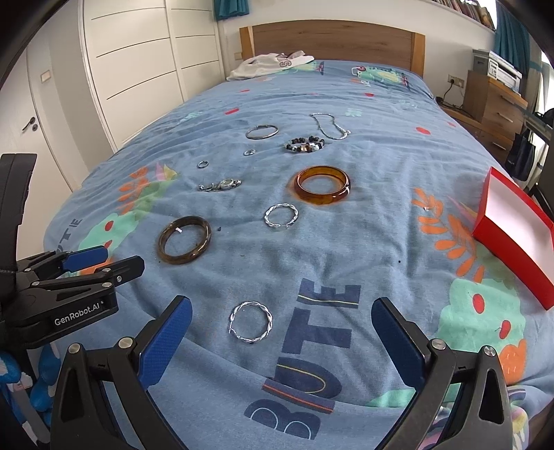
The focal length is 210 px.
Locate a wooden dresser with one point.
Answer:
[495, 107]

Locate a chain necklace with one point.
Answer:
[329,126]

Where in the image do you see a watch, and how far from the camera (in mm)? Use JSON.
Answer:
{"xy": [220, 185], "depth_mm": 312}

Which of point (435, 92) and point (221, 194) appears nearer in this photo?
point (221, 194)

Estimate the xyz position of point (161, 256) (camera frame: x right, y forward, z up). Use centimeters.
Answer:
(-14.9, 23.2, -2.5)

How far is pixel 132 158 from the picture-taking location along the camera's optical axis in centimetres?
46.4

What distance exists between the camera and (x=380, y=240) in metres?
0.214

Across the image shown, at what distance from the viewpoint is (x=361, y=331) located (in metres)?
0.162

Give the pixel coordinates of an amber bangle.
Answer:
(322, 185)

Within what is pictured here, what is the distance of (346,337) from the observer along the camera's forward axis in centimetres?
16.2

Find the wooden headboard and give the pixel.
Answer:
(333, 41)

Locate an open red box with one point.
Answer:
[516,234]

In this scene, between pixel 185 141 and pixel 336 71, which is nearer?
pixel 185 141

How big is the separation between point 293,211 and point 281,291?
0.101 metres

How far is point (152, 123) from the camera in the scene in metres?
0.714

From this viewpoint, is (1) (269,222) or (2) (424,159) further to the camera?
(2) (424,159)

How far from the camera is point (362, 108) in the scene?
1.744ft

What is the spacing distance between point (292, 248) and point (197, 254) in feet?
0.354

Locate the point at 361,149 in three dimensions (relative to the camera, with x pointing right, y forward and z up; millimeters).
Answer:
(140, 337, 153)

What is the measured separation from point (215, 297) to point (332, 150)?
289 millimetres

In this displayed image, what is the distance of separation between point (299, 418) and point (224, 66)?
7.841ft

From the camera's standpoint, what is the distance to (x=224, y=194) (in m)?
0.296

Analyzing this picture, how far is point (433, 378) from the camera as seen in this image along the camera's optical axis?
0.143 feet
